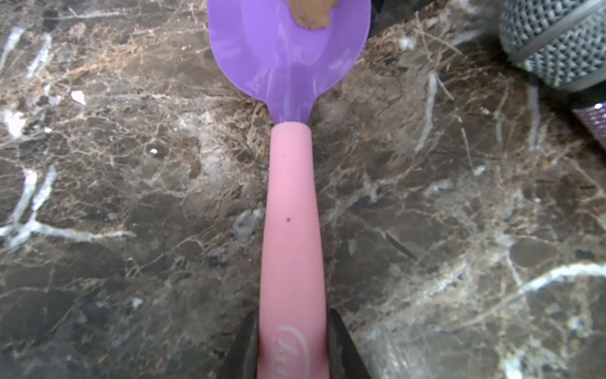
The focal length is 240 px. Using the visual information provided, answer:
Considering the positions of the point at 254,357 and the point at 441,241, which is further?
the point at 441,241

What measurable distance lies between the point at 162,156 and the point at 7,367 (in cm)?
9.8

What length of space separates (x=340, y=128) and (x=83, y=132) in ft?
0.404

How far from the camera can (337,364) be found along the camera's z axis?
0.231 feet

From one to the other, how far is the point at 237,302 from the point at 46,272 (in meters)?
0.083

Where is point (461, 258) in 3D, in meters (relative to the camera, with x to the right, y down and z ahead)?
(0.070, 0.029, 0.110)

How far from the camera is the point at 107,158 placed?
0.104 meters

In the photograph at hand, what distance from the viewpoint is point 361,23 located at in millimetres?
97

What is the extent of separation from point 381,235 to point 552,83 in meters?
0.102

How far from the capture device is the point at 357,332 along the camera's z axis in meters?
0.100

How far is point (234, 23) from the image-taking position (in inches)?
3.93

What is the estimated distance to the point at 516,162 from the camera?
12.1cm

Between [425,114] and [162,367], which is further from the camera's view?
[425,114]

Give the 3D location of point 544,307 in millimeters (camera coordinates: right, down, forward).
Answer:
(103, 47, 109)

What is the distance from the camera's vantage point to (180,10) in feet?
0.397

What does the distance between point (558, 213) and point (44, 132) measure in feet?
0.799

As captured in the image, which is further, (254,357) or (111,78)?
(111,78)

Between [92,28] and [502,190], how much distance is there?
21.8 centimetres

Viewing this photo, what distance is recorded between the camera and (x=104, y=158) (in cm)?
10.4

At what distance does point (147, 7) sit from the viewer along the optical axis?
120 mm

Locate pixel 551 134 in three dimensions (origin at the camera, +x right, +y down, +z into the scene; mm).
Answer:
(122, -25, 125)
